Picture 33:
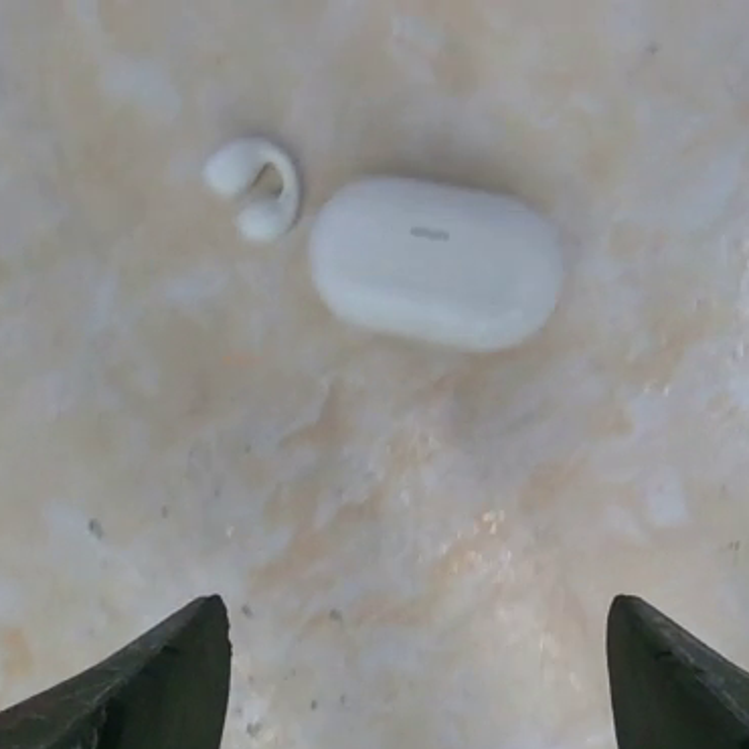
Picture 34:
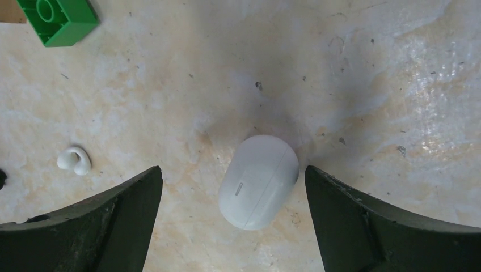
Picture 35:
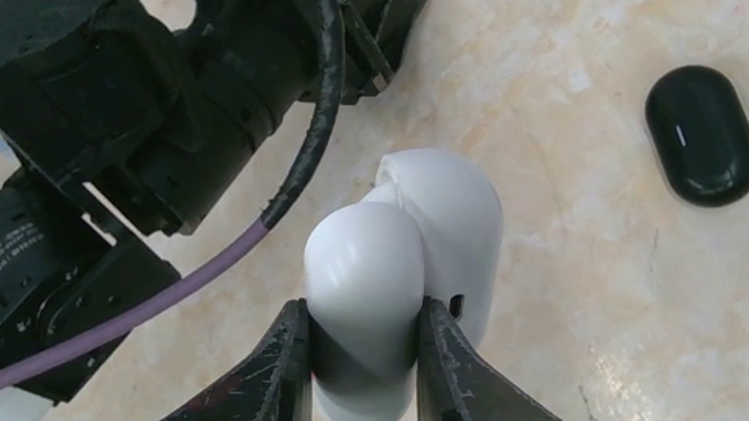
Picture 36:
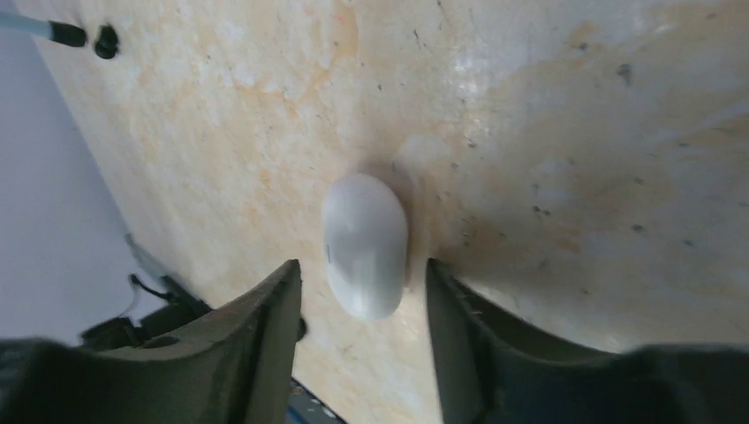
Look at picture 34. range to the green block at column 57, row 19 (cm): 14.7
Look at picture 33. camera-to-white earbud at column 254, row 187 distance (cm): 24.6
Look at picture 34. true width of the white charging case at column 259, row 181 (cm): 3.9
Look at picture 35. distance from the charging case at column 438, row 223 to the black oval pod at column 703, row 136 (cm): 20.8
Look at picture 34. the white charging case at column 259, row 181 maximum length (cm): 6.1
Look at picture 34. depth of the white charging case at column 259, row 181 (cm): 13.8
